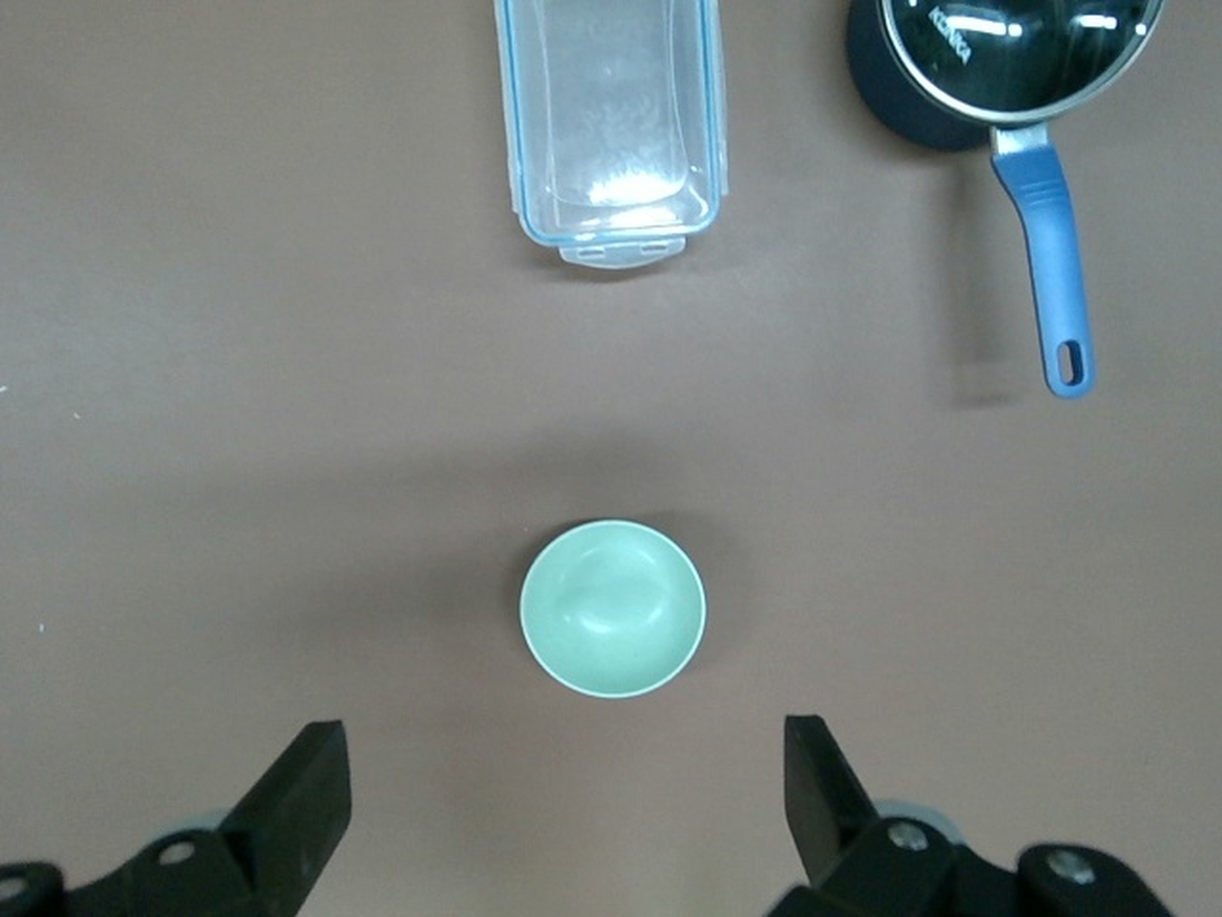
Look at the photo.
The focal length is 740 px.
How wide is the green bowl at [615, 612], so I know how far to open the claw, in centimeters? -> 13.9 centimeters
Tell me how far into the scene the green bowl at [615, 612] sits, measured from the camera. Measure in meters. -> 0.585 meters
